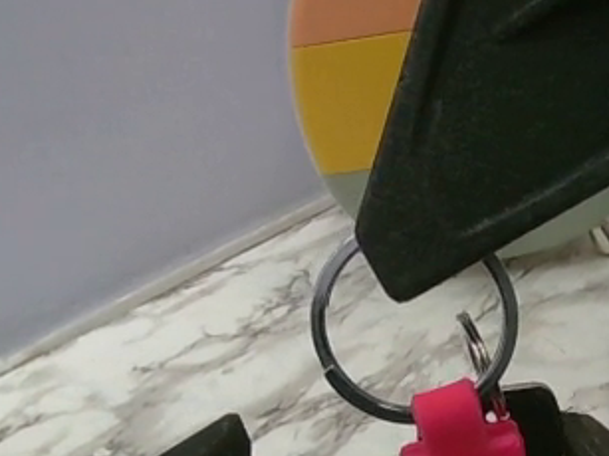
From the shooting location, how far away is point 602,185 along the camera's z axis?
9.5 centimetres

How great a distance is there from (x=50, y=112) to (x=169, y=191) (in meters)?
0.108

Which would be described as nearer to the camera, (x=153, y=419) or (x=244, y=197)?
(x=153, y=419)

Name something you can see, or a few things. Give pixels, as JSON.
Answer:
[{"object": "smaller link ring", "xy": [475, 351]}]

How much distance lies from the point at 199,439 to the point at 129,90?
0.536 metres

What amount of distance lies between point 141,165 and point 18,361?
176 mm

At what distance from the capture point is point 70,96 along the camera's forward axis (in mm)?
612

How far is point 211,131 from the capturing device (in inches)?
26.70

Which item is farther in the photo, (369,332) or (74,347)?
(74,347)

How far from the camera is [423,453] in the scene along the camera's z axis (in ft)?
0.367

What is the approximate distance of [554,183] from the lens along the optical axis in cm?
9.8

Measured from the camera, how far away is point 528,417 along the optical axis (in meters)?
0.119

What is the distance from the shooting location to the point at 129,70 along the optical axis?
631 millimetres

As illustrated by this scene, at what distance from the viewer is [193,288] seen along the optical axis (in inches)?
24.70

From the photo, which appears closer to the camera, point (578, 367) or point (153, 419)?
point (578, 367)

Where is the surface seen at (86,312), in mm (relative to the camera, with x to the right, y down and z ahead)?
(-169, 68, 642)

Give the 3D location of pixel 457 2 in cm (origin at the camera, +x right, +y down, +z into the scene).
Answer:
(1.9, -2.8, 10.0)
